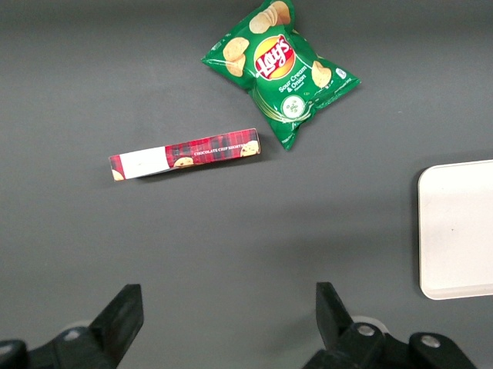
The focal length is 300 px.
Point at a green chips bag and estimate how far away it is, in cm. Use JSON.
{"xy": [263, 55], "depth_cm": 44.6}
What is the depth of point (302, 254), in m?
0.576
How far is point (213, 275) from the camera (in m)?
0.582
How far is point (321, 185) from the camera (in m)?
0.555
